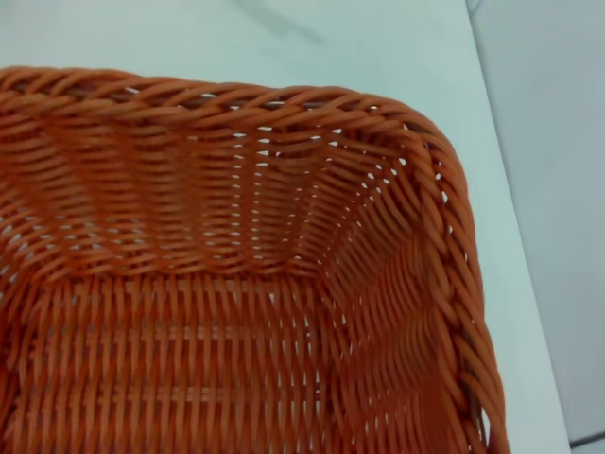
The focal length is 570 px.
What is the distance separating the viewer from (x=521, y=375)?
366mm

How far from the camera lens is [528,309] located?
396mm

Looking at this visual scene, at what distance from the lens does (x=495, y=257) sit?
1.344 ft

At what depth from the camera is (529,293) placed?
1.325 ft

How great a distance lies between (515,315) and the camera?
1.275ft

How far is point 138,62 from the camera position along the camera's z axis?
1.327 ft

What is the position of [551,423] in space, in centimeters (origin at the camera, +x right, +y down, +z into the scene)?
(14.9, 12.0, 35.5)

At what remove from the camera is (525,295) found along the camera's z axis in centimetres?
40.1

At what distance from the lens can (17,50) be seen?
14.73 inches

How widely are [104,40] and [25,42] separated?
5.0 centimetres

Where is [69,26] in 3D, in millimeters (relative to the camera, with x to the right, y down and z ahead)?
(-164, -139, 396)

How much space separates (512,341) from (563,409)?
0.161 ft

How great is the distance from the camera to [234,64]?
17.27 inches

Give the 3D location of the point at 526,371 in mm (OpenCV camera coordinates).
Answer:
(139, 91, 369)
